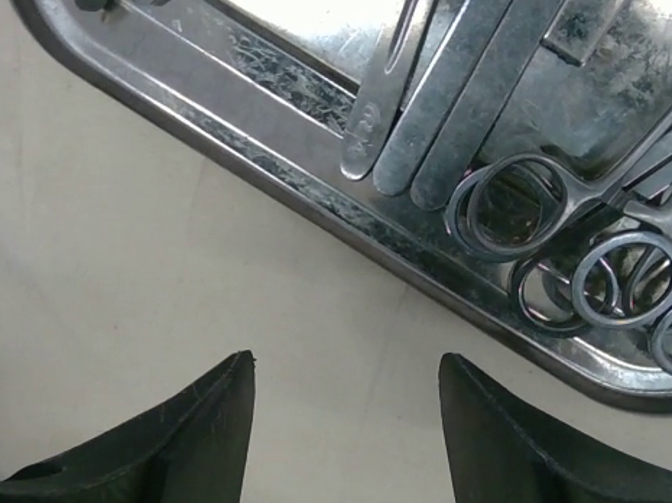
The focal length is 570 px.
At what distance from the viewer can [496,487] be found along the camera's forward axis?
0.088 m

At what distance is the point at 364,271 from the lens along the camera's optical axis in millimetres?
176

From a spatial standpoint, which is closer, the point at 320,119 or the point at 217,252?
the point at 320,119

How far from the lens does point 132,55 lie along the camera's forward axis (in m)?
0.177

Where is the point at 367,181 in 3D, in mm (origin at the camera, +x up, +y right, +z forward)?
(20, 9, 165)

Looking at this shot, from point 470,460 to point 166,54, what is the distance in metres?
0.141

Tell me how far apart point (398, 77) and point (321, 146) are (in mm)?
29

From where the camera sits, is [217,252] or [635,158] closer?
[635,158]

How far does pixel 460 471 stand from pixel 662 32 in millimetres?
109

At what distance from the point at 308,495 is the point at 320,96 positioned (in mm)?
153

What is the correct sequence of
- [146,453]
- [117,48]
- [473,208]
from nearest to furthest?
[146,453]
[473,208]
[117,48]

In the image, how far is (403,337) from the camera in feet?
0.588

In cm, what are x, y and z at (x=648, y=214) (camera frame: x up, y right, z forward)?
(0.9, 8.0, 14.3)

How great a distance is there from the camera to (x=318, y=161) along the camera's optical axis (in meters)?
0.168

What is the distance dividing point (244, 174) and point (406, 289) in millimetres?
61

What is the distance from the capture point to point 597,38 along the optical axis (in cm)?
13.5

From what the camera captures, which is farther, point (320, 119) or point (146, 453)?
point (320, 119)

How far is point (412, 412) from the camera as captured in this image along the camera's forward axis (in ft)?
0.622

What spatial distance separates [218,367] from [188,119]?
0.083 meters

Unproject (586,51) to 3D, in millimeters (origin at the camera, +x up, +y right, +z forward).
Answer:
(47, 59, 136)

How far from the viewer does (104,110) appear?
188 millimetres

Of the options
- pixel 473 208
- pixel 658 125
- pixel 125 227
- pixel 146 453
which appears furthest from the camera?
pixel 125 227

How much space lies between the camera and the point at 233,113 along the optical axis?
6.76 inches
